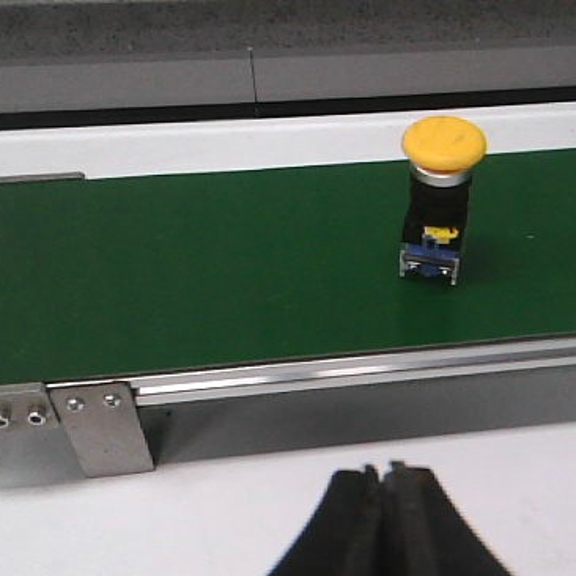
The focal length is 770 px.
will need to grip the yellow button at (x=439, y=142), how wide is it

0.035m

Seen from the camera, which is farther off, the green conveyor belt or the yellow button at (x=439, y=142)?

the green conveyor belt

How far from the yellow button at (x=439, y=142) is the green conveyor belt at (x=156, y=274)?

0.156m

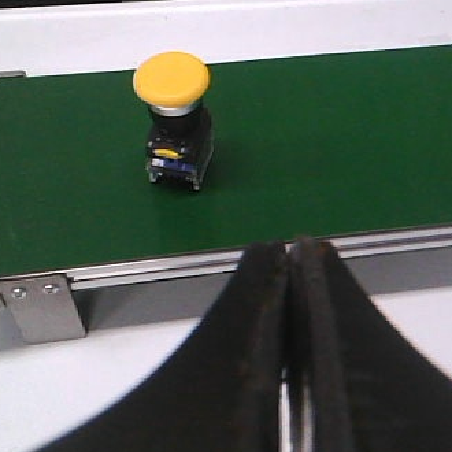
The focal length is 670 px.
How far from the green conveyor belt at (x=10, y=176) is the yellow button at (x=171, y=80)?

0.121m

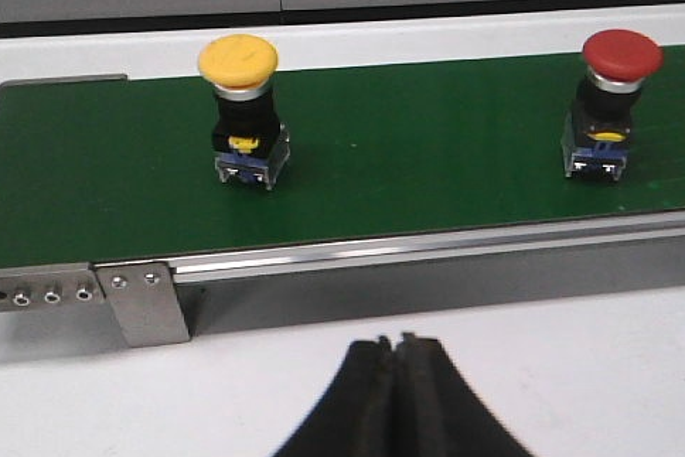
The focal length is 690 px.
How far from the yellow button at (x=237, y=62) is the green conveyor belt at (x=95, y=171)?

0.114m

